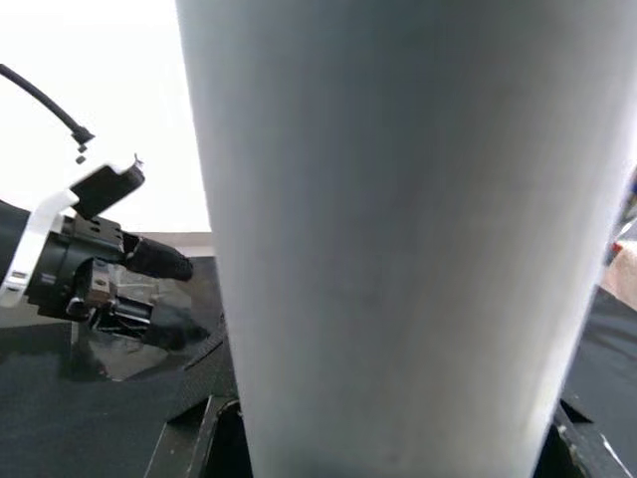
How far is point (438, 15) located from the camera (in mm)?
38

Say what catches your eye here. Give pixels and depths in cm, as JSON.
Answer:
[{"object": "leg", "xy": [399, 229], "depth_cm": 4.5}]

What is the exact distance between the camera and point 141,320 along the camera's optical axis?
280 mm

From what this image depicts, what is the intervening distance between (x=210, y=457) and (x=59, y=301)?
0.744 feet

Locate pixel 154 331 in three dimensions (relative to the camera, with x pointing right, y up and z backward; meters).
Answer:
(-0.119, -0.069, -0.291)

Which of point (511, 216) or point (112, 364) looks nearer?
point (511, 216)

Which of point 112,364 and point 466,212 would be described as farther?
point 112,364

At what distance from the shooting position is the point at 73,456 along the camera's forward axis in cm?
20.4

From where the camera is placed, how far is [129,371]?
0.256m

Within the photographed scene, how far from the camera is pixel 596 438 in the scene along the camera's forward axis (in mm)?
64

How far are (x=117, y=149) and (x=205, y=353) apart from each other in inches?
8.53

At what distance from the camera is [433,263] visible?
1.82 inches

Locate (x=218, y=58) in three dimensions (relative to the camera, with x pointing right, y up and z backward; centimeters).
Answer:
(-1.1, 2.0, -4.6)

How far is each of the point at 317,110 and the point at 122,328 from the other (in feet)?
0.894

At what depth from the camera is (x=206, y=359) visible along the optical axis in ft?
0.255

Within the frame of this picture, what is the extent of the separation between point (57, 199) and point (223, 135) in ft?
0.785

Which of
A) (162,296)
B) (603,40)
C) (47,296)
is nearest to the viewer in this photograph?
(603,40)

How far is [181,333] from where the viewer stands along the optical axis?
0.297 m
